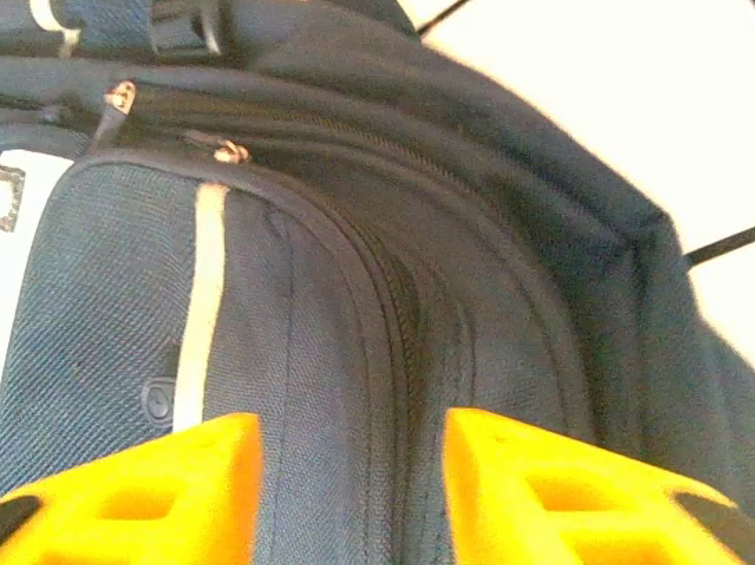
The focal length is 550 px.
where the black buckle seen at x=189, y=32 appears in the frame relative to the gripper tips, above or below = above
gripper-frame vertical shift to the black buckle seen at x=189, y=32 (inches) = up: 2.1
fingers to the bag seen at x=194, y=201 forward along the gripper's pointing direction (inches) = 2.8
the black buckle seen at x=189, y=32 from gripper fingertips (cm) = 15.2
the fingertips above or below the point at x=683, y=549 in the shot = above
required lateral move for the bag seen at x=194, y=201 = left
